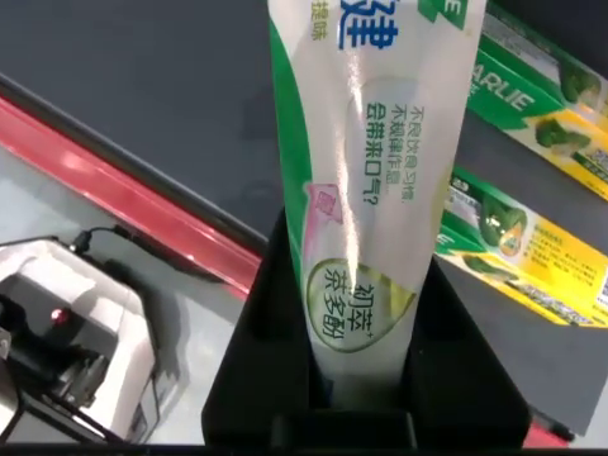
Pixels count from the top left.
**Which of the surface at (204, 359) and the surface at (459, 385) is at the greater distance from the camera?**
Measured from the camera, the farther of the surface at (204, 359) and the surface at (459, 385) is the surface at (204, 359).

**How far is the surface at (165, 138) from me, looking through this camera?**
From the lens, the surface at (165, 138) is about 235 mm away.

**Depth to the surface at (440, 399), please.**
The distance between the lens and the surface at (440, 399) is 66 mm.

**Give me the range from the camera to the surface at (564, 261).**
Looking through the camera, the surface at (564, 261) is about 196 mm away.

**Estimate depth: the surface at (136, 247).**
From the viewpoint of this photo, the surface at (136, 247) is 1054 mm away.

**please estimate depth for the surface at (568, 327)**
Seen from the camera, the surface at (568, 327) lies at a depth of 234 mm.

